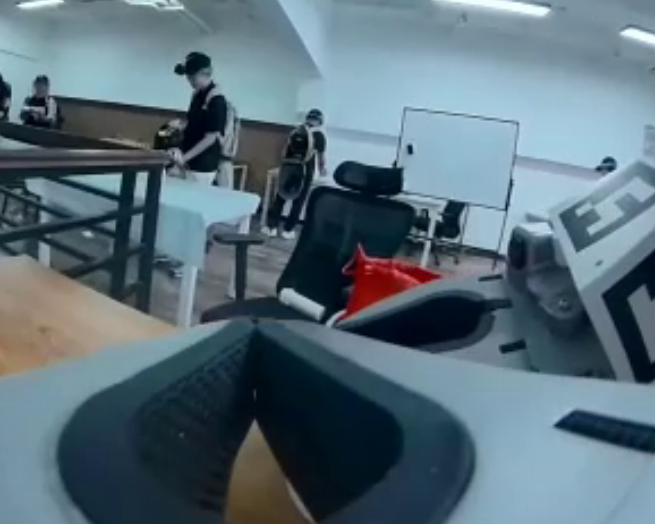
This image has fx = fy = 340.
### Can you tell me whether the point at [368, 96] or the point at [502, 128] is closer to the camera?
the point at [502, 128]

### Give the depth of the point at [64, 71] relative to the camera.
14.5 ft

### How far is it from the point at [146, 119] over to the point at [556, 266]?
19.0 ft

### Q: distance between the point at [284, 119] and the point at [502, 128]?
9.4 ft

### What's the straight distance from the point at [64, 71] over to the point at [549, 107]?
26.7 ft

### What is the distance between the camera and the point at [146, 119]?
15.2 ft

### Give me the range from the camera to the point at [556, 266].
0.6 ft

